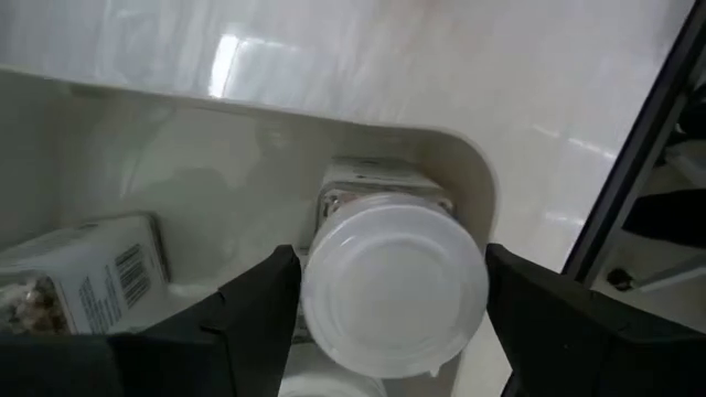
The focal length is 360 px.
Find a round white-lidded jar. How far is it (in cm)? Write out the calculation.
Position in the image: (395, 282)
Edges: (308, 262), (483, 313)
Span in pixels = sqrt((483 - 308)**2 + (313 - 262)**2) = 182 px
True span ~ 4.6 cm
Depth = focal length * true span / span in pixels = 360 * 4.6 / 182 = 9.1 cm
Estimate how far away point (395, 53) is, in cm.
18.0
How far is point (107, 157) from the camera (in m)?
0.183
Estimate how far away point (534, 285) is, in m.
0.077
